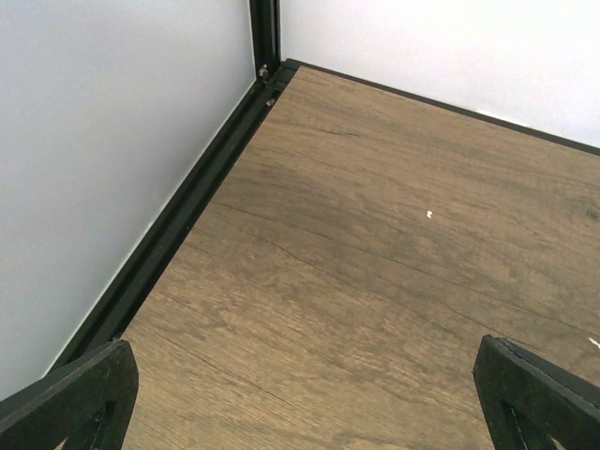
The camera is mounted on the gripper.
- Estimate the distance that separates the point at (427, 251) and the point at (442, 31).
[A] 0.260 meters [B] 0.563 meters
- [A]
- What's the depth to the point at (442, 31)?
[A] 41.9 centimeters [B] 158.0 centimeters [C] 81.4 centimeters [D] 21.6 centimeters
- [A]
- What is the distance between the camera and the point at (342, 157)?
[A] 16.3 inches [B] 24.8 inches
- [A]
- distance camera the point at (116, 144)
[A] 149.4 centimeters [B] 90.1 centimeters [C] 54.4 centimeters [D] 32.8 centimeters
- [D]
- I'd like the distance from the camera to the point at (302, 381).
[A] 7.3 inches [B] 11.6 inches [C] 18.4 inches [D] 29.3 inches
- [B]
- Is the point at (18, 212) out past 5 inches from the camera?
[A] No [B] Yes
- [B]
